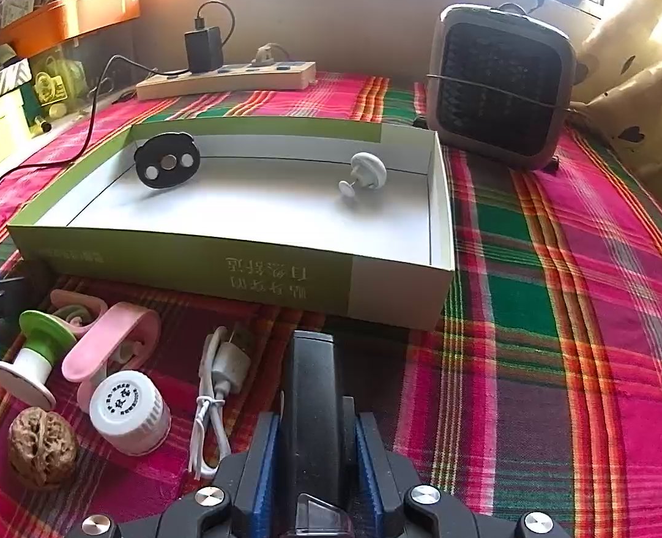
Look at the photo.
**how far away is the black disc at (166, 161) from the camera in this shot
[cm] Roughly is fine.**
Roughly 24 cm

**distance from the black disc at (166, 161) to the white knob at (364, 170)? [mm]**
Roughly 133 mm

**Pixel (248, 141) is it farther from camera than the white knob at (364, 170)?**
Yes

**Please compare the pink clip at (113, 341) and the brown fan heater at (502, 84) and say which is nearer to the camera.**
The pink clip

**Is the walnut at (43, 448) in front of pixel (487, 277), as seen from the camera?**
Yes

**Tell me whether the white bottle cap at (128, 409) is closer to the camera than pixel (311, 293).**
Yes

